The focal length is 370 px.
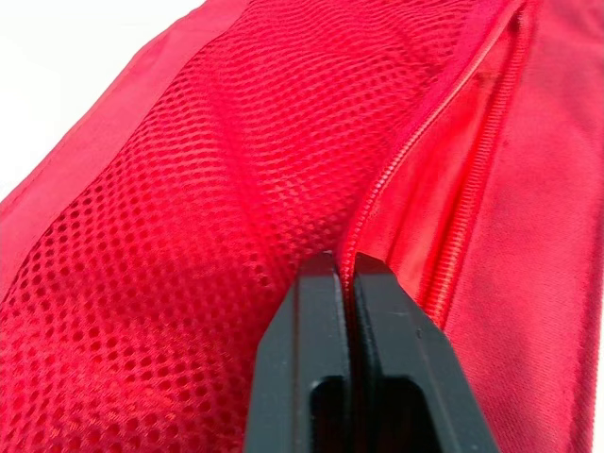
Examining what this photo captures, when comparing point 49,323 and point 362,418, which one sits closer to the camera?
point 362,418

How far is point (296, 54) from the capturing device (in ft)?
0.429

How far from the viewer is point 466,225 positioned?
101mm

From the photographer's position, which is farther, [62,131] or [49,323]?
[62,131]

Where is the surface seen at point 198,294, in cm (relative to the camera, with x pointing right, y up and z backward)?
(-2.7, -1.7, -9.5)

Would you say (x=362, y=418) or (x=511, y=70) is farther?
(x=511, y=70)

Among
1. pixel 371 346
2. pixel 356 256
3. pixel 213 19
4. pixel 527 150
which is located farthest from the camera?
pixel 213 19

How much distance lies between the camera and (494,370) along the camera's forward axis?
8.4 centimetres

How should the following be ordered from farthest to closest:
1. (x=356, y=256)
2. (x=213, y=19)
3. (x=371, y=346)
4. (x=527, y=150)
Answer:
1. (x=213, y=19)
2. (x=527, y=150)
3. (x=356, y=256)
4. (x=371, y=346)

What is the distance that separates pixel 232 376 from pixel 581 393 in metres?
0.080

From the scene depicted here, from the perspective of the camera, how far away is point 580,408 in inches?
3.16

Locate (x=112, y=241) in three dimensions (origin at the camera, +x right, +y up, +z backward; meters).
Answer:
(-0.053, -0.004, -0.102)

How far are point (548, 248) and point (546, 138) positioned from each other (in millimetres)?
39

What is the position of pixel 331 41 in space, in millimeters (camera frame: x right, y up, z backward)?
(10, 67, -131)

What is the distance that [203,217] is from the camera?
0.104 meters

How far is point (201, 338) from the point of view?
90mm

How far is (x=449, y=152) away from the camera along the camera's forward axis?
0.362 feet

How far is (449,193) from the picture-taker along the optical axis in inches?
4.15

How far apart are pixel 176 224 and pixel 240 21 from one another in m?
0.100

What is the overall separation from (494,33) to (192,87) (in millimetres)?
104

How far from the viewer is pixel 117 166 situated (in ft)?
0.390

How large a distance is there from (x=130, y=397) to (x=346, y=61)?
117 millimetres
